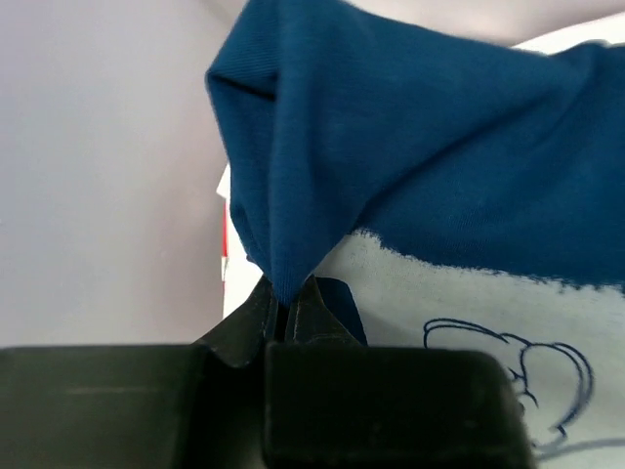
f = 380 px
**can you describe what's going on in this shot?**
a dark gripper at the bottom is pinching a piece of fabric that's blue in one part and whitish in another, with a dark line drawing on the pale part. the fabric is bunched up where it's held. behind it there's a plain greyish surface, plus a bit of something white with a touch of red.

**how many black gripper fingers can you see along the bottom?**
two of them

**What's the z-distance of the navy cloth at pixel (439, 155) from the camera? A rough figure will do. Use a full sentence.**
Along the camera's viewing axis, the navy cloth at pixel (439, 155) is 0.15 meters out.

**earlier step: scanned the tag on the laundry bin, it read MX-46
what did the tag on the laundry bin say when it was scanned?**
the tag read MX-46.

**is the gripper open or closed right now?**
it's closed, pinching the fabric between its tips.

